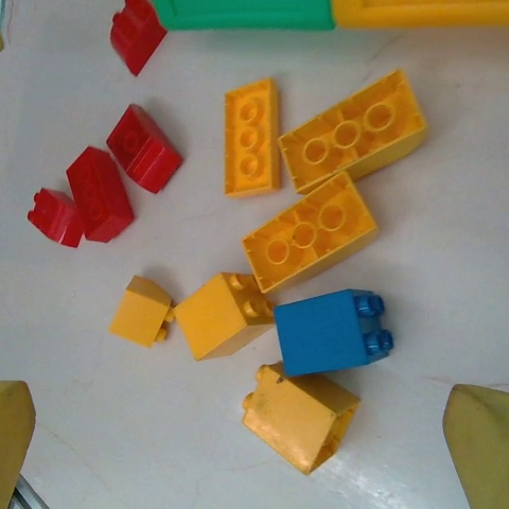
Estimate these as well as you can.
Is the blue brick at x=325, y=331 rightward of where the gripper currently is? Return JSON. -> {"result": true}
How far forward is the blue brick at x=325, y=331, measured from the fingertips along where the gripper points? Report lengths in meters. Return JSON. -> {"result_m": 0.076}
